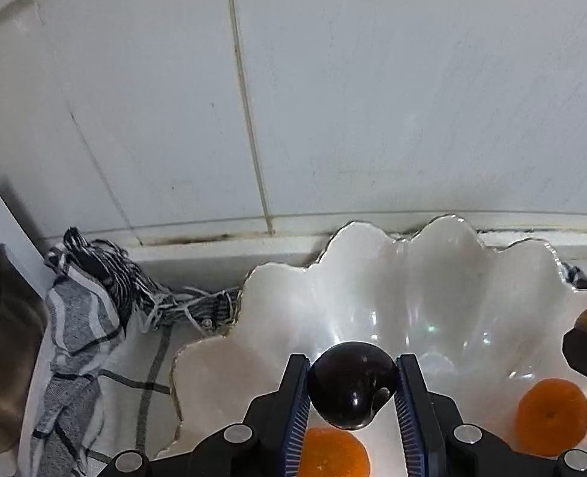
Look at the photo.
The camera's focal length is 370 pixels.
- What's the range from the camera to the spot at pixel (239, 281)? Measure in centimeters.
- Roughly 27 centimeters.
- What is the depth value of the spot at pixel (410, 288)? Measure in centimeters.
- That's 22 centimeters.
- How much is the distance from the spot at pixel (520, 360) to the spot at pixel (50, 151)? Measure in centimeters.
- Estimated: 34 centimeters.
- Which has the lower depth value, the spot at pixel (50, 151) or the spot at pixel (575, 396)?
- That would be the spot at pixel (575, 396).
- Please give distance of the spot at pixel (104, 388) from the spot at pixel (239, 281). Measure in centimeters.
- That's roughly 13 centimeters.
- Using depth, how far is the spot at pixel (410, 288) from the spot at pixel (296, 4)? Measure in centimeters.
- About 17 centimeters.
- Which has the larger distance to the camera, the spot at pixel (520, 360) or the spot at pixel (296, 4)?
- I think the spot at pixel (520, 360).
